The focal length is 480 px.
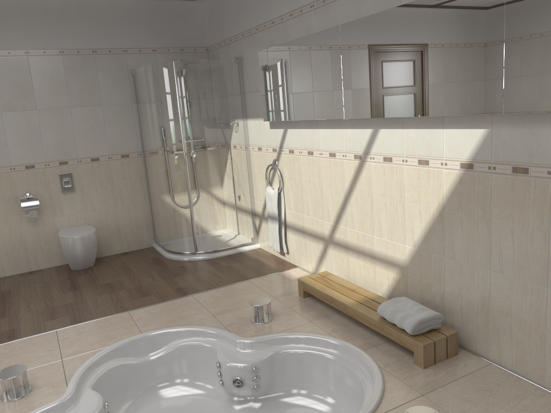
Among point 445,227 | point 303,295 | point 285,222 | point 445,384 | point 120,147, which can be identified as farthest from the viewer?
point 120,147

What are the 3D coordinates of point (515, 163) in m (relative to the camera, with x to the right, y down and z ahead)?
(1.12, -0.20, 2.23)

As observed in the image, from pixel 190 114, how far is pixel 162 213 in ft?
3.53

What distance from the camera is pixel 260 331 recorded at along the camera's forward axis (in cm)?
310

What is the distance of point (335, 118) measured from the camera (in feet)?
10.8

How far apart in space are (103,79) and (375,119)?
3.09m

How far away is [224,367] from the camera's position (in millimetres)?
2860

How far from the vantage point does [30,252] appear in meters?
4.76

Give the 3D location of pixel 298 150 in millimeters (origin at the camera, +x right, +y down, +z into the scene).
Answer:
(194, -461, 3947)

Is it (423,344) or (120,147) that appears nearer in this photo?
(423,344)

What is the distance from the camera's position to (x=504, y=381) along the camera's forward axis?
7.73ft

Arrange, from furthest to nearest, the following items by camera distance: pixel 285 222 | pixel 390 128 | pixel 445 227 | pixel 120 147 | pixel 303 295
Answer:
pixel 120 147 → pixel 285 222 → pixel 303 295 → pixel 390 128 → pixel 445 227

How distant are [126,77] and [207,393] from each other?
335 centimetres

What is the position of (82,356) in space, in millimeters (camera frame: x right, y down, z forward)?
(-1196, 929, 2959)

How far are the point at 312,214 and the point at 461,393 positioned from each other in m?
1.92

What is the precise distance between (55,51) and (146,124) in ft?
3.58

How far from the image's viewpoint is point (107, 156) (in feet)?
16.3

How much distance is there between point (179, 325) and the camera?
10.8ft

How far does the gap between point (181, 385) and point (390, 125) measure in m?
2.17

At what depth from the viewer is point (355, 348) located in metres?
2.75

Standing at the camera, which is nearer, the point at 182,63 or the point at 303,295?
the point at 303,295

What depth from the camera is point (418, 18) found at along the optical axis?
249 cm
